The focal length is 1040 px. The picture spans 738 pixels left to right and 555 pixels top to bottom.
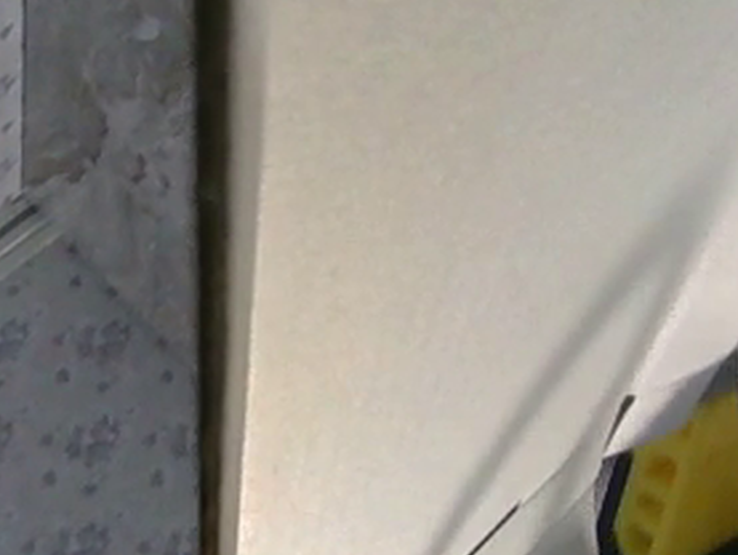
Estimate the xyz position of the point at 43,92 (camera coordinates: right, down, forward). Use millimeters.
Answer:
(-228, -131, 705)

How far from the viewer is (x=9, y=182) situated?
0.834m

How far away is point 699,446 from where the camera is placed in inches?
12.10

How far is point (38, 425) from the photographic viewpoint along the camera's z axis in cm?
82.3

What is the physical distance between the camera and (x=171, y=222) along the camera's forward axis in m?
0.701

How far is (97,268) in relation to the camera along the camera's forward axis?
853 millimetres

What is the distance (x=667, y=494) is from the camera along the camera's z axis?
1.045ft

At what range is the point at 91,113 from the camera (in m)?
0.677

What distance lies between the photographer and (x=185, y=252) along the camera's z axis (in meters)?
0.716

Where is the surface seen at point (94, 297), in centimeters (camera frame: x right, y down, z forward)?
(-23.8, 1.8, 88.3)

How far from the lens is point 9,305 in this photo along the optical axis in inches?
33.79
